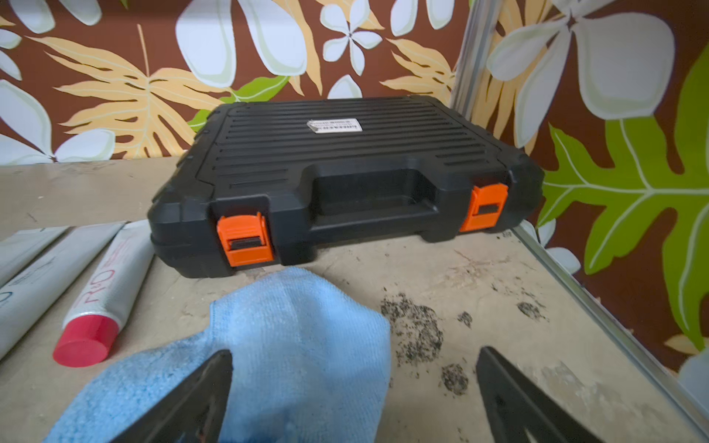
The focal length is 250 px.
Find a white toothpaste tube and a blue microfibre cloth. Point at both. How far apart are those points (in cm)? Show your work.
White toothpaste tube: pixel (97, 316), depth: about 17.4 cm
Blue microfibre cloth: pixel (306, 342), depth: about 14.7 cm
Gap across the image: about 15.3 cm
Depth gap = 17.4 - 14.7 = 2.7 cm
Distance = sqrt(gap across the image^2 + depth gap^2) = sqrt(15.3^2 + 2.7^2) = 15.5 cm
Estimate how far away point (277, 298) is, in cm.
16.1
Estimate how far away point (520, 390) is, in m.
0.07
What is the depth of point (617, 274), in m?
0.26
